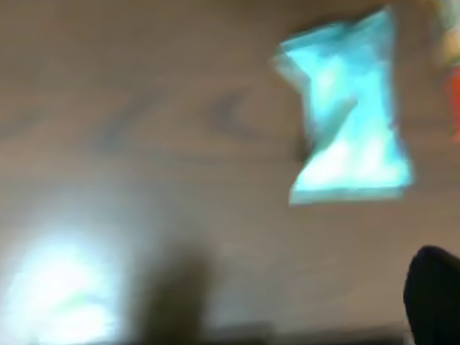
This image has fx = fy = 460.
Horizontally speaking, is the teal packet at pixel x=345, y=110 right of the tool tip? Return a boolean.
True
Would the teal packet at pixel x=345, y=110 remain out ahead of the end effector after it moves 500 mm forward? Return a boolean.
False
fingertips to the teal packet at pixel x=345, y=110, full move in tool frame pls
Right 119 mm, then down 55 mm, then forward 223 mm
